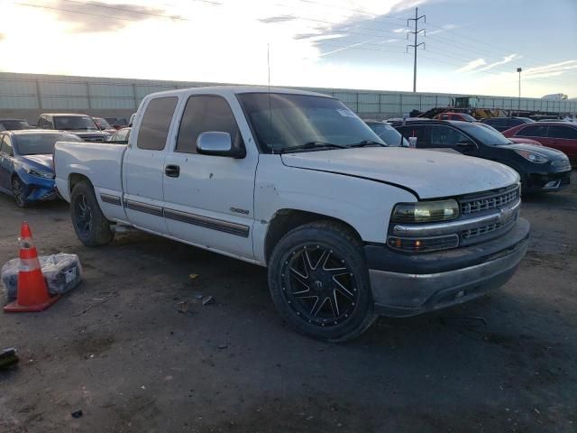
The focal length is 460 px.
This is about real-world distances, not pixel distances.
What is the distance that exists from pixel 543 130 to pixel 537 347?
42.4 feet

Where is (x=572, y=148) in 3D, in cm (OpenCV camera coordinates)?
(857, -205, 1391)

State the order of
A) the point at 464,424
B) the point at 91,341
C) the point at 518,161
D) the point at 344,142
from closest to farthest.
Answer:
the point at 464,424, the point at 91,341, the point at 344,142, the point at 518,161

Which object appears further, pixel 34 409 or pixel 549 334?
pixel 549 334

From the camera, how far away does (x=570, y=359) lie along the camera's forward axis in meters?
3.36

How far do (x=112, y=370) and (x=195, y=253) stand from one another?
9.20ft

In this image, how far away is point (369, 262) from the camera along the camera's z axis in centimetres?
316

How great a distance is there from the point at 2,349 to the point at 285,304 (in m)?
2.20

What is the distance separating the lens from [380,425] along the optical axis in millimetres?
2656

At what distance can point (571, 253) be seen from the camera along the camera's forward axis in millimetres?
5969

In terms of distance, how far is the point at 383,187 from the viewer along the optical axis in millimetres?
3125

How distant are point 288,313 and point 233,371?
71 cm

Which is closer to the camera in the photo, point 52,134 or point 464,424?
point 464,424

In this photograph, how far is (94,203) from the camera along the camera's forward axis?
6.00m

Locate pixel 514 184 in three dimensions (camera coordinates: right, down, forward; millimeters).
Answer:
(1873, -265, 3828)

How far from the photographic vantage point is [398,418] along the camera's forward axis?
272 cm

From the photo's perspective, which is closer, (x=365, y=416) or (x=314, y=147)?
(x=365, y=416)

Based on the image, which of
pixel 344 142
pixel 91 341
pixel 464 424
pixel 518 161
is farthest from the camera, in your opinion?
pixel 518 161

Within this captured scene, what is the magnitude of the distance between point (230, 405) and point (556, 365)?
2.30m

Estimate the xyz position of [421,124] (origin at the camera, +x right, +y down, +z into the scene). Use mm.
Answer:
(3146, -2186, 10922)

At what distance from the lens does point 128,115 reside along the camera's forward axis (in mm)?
42188

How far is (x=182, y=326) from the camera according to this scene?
3926 millimetres

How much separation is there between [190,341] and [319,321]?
3.39 ft
